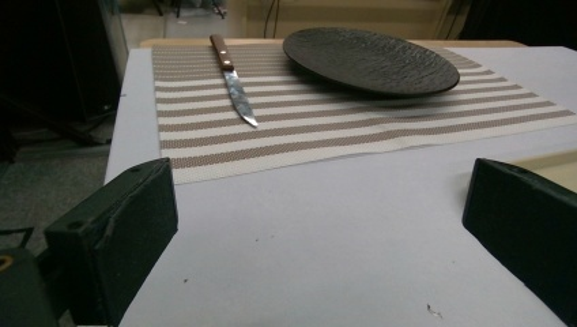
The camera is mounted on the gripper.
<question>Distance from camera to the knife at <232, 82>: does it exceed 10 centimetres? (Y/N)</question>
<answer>Y.</answer>
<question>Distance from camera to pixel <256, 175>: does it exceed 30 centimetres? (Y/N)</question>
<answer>N.</answer>
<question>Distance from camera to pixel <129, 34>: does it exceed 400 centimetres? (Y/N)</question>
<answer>N.</answer>
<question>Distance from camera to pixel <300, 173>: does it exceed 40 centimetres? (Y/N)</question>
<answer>N.</answer>
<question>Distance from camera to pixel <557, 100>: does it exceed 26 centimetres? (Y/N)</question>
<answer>Y.</answer>
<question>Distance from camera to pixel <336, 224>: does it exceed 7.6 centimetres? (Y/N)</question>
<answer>Y.</answer>
